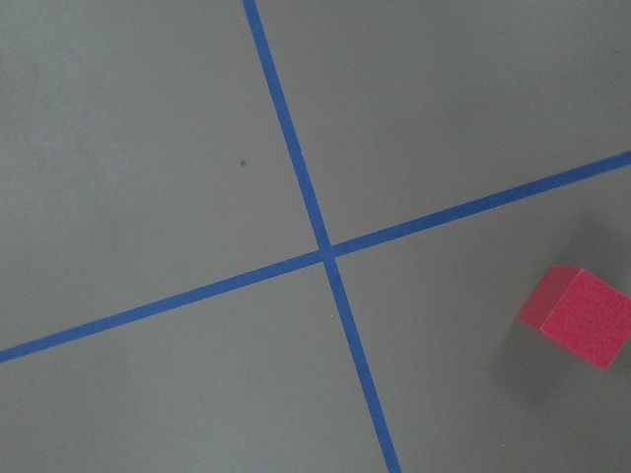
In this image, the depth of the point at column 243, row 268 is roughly 378 millimeters.
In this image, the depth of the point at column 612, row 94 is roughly 350 millimeters.
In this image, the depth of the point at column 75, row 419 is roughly 393 millimeters.
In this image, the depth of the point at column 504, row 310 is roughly 359 millimeters.
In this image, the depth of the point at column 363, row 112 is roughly 368 millimeters.
